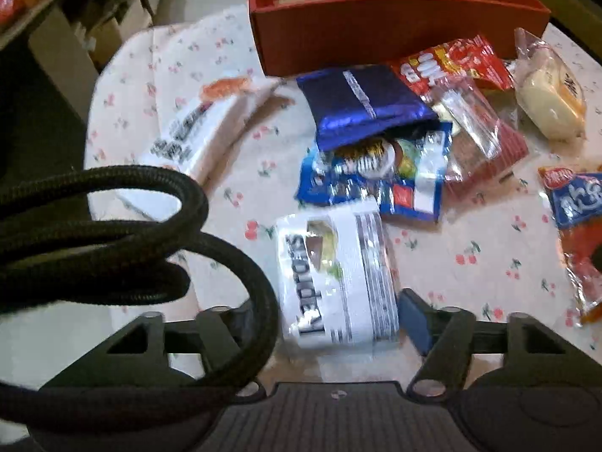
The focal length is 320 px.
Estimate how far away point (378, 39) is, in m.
0.23
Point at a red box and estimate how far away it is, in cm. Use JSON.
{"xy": [349, 4], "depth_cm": 19.2}
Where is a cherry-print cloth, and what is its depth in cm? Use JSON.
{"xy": [490, 258], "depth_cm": 17.9}
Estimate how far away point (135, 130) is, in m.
0.22
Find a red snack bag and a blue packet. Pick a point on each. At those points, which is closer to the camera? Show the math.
Red snack bag: at (473, 57), depth: about 20.8 cm
Blue packet: at (400, 166), depth: about 18.4 cm
Compare the depths: 18.4 < 20.8
Closer: blue packet
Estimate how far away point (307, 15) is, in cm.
19.5
